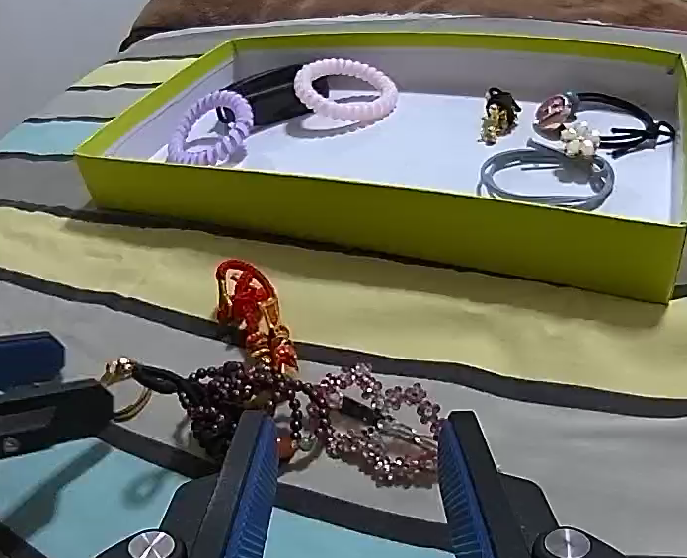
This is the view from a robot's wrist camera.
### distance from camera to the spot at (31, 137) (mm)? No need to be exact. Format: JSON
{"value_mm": 407}

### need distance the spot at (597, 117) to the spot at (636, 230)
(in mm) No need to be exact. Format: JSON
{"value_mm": 133}

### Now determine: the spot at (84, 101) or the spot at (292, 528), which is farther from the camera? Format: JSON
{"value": "spot at (84, 101)"}

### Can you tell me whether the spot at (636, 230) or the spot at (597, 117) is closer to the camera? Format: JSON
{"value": "spot at (636, 230)"}

